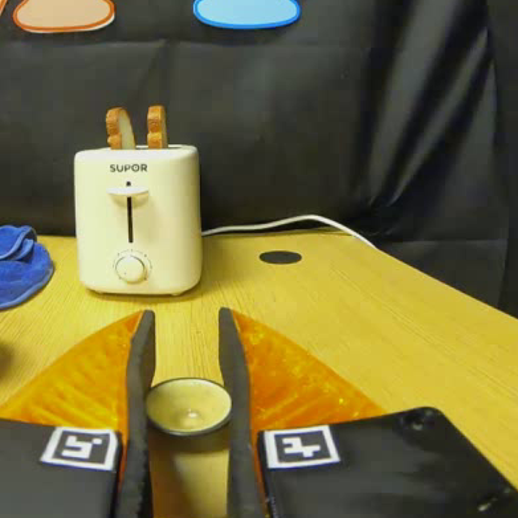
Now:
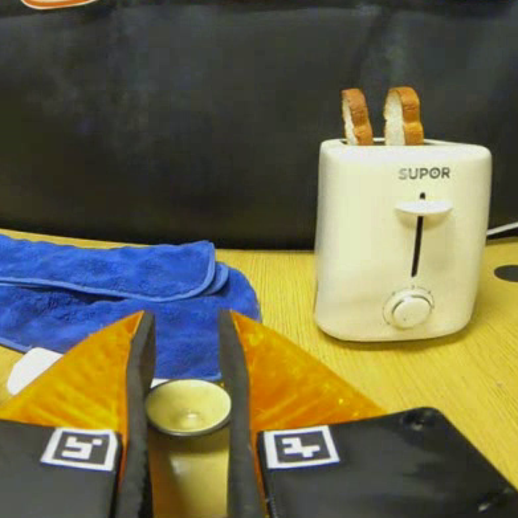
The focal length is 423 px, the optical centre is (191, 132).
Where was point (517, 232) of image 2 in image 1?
[300, 225]
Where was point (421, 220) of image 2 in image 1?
[130, 201]
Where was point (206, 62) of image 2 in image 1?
[22, 86]
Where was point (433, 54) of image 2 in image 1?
[208, 77]
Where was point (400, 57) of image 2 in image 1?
[178, 80]
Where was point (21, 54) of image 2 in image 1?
out of view
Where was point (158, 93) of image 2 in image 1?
out of view
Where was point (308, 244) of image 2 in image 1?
hidden
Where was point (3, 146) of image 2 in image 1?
out of view
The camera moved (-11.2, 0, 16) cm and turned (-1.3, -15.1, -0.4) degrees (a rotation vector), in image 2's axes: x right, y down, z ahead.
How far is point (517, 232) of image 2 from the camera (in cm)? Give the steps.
In image 1: (300, 225)
Lens distortion: too large to triangulate
Estimated depth ≈ 47.2 cm
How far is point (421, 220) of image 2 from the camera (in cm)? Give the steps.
In image 1: (130, 201)
Lens distortion: too large to triangulate
Estimated depth ≈ 26.3 cm
